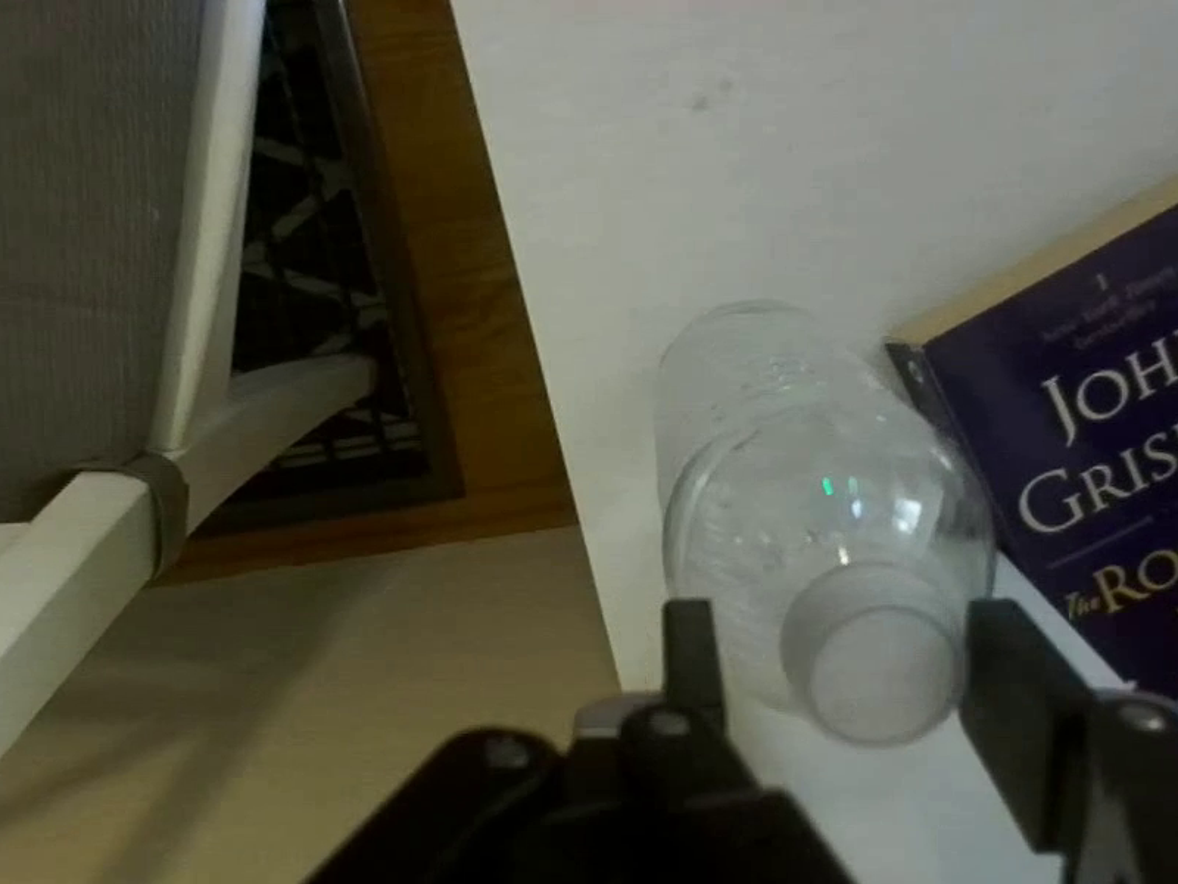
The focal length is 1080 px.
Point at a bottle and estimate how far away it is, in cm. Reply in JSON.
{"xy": [817, 491], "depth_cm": 19.1}
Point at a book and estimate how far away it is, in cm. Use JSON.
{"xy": [1112, 373], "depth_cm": 32.0}
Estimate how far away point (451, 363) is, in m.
1.017
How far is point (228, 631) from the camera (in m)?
0.924
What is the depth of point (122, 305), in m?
0.495
